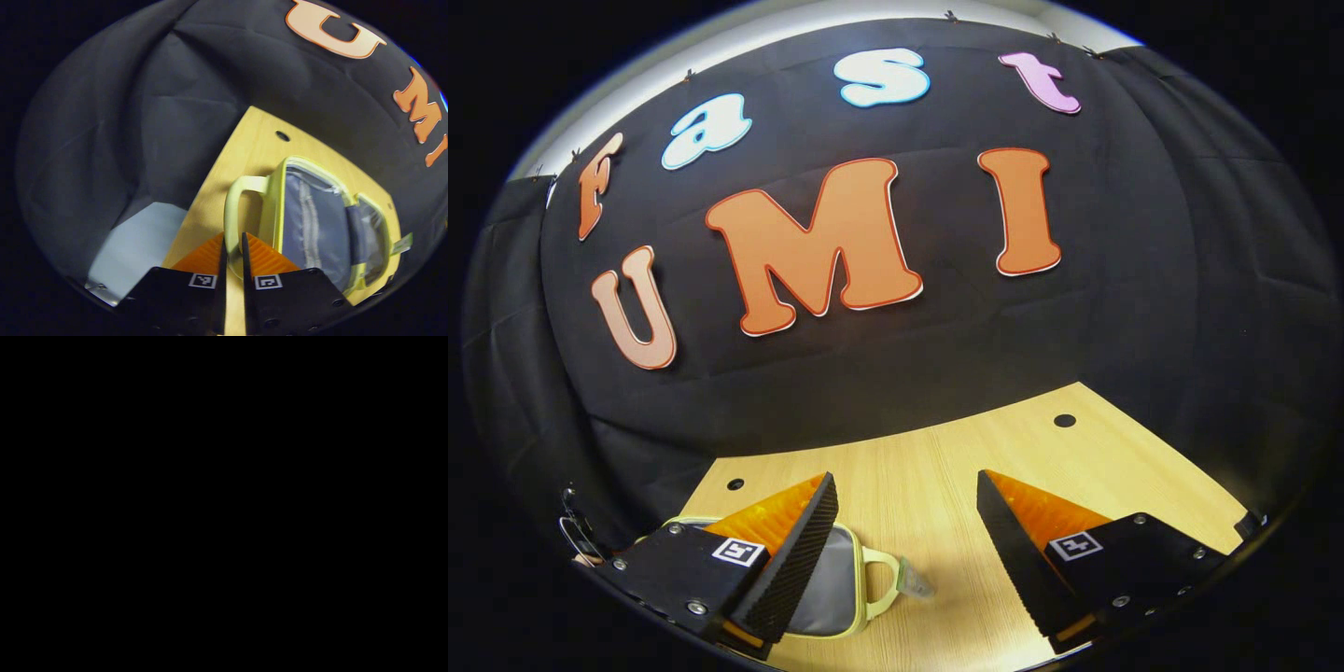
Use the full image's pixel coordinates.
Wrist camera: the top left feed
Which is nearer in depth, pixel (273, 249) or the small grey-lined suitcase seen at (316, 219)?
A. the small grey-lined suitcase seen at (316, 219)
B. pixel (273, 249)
B
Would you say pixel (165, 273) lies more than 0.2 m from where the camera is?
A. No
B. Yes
A
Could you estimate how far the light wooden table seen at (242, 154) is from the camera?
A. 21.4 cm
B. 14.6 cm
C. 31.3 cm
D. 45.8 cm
C
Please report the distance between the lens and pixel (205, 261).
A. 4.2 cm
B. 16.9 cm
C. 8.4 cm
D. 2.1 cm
C
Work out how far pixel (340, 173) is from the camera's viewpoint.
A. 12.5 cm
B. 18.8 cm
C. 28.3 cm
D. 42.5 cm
D
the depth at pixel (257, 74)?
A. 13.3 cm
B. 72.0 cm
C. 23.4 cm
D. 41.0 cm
D
